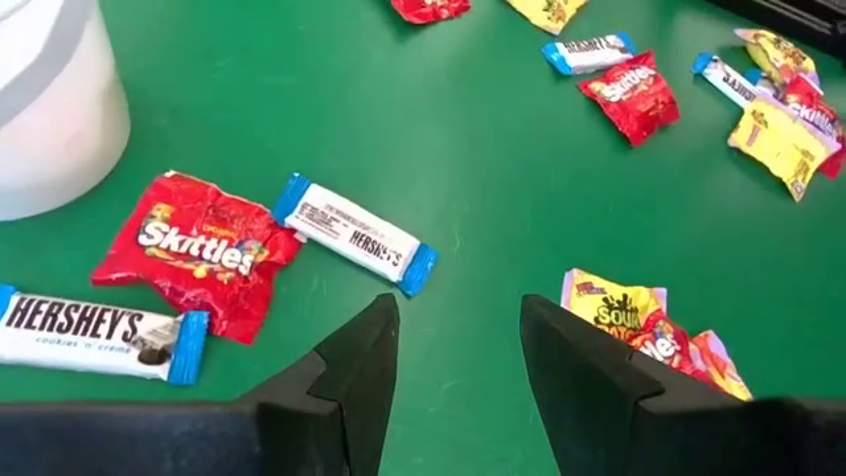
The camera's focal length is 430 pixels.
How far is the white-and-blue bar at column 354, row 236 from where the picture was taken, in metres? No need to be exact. The white-and-blue bar at column 354, row 236 sits about 0.24 m away.
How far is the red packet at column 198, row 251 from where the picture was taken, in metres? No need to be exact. The red packet at column 198, row 251 sits about 0.21 m away.
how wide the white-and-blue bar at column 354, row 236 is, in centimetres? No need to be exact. Looks like 3 cm.
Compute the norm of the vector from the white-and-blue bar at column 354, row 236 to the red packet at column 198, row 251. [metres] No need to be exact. I'd say 0.08 m.
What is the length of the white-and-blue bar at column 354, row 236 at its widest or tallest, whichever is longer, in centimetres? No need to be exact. I'd guess 10 cm.
